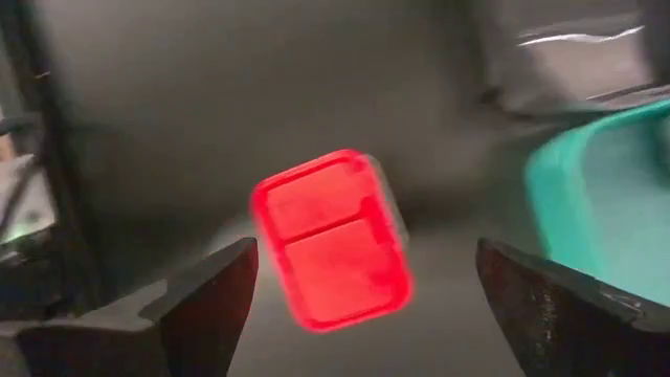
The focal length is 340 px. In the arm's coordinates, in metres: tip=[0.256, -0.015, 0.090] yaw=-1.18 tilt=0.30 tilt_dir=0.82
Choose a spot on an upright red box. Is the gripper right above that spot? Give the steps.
Upright red box: pixel (330, 241)
Where the gripper would land: (371, 238)
Error right in the image: about -0.016 m
Error up in the image: about -0.002 m
Image right, in the arm's axes = (cos(yaw), sin(yaw)) = (cos(-1.18), sin(-1.18)) = (0.381, -0.925)
Image up, in the arm's axes = (-sin(yaw), cos(yaw)) = (0.925, 0.381)
Move = error right * image right + error up * image up = -0.016 * (0.381, -0.925) + (-0.002) * (0.925, 0.381) = (-0.008, 0.014) m
Goal = tip + move = (0.256, -0.015) + (-0.008, 0.014) = (0.248, -0.001) m
Length of the move = sqrt((-0.008)^2 + 0.014^2) = 0.016 m
Lined up (within 0.02 m)? 0.016 < 0.02, so yes
